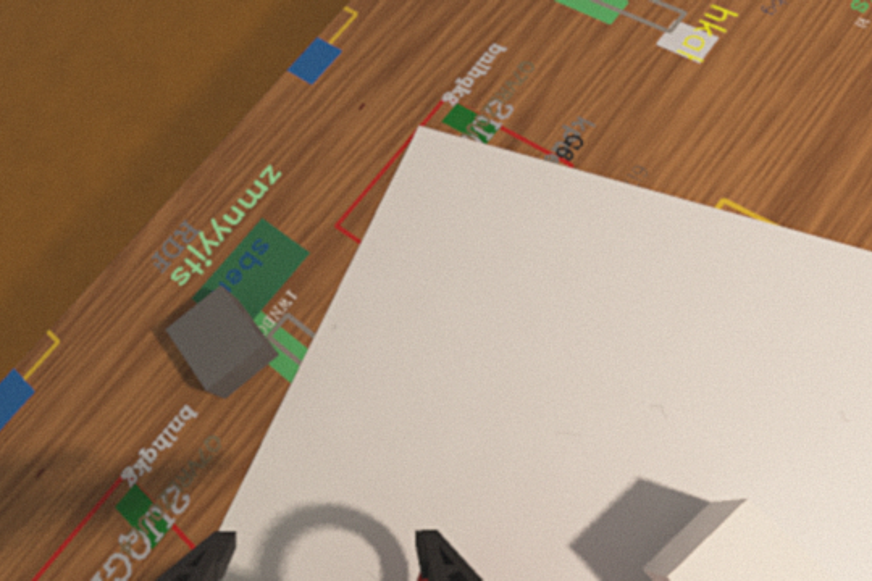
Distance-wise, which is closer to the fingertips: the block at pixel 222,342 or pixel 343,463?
pixel 343,463

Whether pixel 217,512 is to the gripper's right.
no

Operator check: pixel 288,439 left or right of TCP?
left

